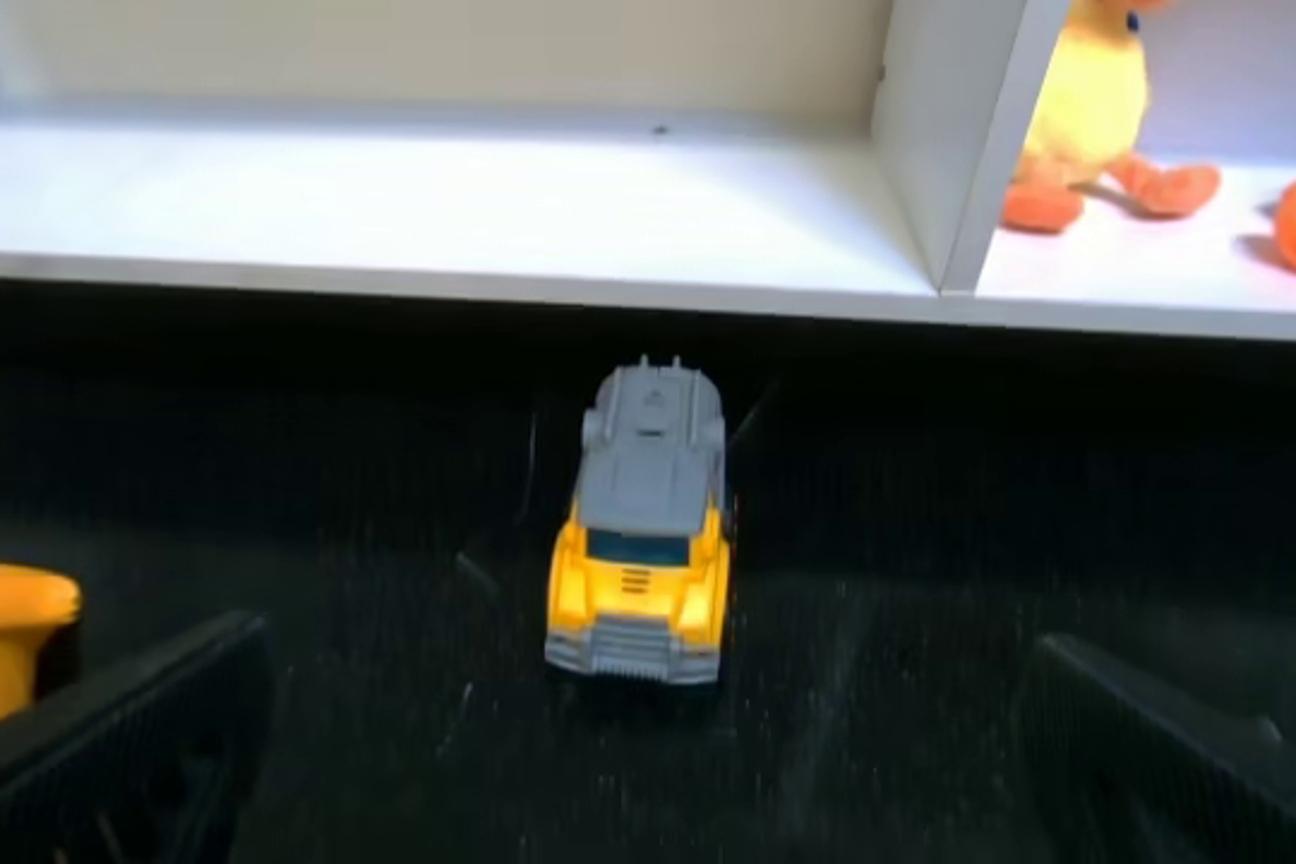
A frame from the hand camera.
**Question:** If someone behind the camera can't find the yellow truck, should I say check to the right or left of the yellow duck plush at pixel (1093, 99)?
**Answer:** left

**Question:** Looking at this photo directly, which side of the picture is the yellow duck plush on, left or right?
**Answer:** right

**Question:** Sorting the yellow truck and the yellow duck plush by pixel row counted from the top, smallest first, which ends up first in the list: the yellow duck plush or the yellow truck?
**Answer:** the yellow duck plush

